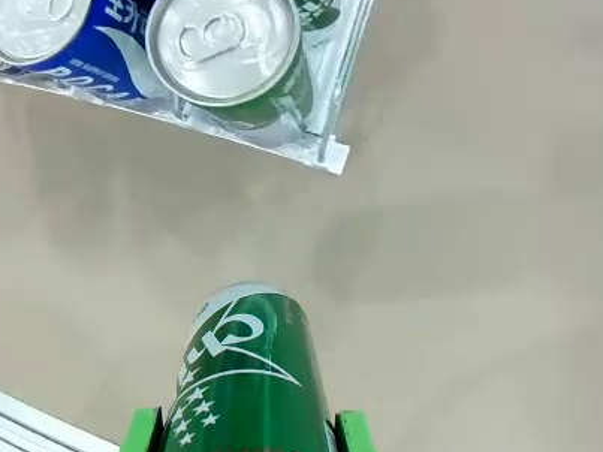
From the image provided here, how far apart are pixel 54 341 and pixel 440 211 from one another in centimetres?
26.6

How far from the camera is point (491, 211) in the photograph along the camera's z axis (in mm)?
309

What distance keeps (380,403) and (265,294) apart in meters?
0.17

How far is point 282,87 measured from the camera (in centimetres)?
19.1

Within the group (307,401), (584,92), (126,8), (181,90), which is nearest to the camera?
(307,401)

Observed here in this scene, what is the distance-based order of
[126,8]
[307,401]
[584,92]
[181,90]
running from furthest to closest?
1. [584,92]
2. [126,8]
3. [181,90]
4. [307,401]

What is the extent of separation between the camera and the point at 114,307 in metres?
0.33

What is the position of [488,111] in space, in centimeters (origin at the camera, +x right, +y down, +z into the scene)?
(11.2, -7.0, 30.6)

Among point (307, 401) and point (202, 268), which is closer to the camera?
point (307, 401)

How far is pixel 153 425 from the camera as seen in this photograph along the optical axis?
0.13m

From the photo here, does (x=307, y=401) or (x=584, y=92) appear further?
(x=584, y=92)

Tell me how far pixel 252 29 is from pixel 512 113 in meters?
0.19

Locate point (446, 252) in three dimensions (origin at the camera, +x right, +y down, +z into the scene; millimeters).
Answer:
(86, 14, 312)

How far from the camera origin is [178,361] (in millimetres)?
329

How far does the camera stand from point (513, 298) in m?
0.31

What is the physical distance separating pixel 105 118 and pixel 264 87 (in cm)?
18.7

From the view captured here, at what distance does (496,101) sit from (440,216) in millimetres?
78

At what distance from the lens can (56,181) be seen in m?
0.33

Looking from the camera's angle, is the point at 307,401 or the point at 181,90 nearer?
the point at 307,401

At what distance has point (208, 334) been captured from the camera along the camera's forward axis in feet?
0.53

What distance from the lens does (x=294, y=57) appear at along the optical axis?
0.583ft

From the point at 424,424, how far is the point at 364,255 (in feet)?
0.37

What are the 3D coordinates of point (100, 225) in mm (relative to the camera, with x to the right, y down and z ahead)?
(-128, -2, 329)
